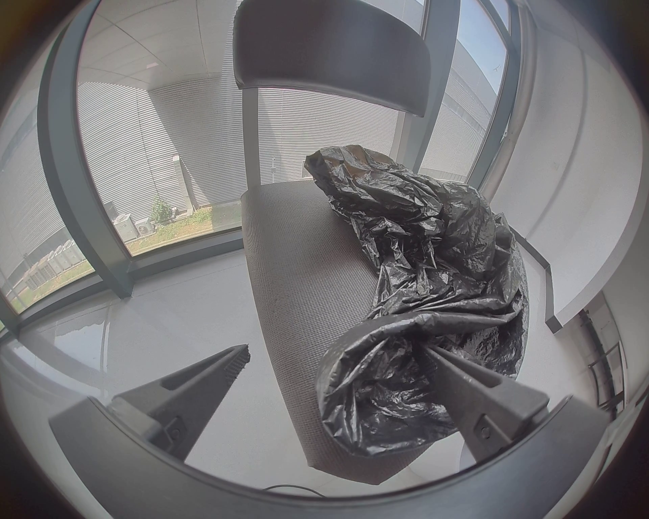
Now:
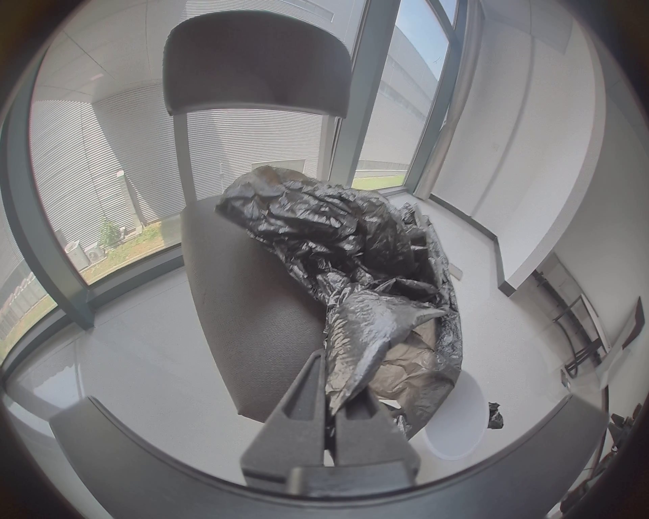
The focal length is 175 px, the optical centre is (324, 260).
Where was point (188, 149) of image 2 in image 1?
[255, 129]
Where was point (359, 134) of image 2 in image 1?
[422, 138]
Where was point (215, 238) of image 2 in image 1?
[284, 228]
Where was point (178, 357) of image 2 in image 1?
[211, 343]
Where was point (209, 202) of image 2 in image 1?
[274, 188]
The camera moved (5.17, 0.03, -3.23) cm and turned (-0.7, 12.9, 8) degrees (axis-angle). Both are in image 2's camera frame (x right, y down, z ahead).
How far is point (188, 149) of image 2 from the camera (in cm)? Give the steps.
In image 1: (255, 129)
Lens distortion: too large to triangulate
Depth by eye ≈ 22.7 cm
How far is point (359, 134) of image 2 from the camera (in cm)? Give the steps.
In image 1: (422, 138)
Lens distortion: too large to triangulate
Depth by eye ≈ 81.8 cm
